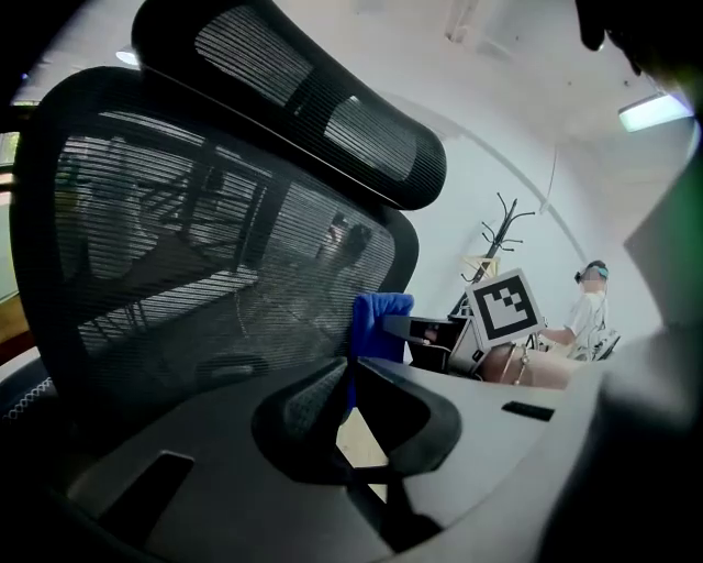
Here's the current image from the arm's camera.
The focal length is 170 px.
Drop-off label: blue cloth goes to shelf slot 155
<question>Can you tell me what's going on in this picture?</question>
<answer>A wide-angle view over a gripper's dark jaws shows a black mesh office chair, a blue cloth, another device with a black-and-white marker, and someone in a white top in the background of a white-walled room.</answer>
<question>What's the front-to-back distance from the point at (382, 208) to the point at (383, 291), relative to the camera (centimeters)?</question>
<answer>6.4</answer>
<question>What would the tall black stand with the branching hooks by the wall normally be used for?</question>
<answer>It is normally used for hanging coats, hats and bags.</answer>
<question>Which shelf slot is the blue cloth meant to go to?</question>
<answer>Slot 155</answer>
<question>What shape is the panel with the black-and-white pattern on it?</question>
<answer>Square</answer>
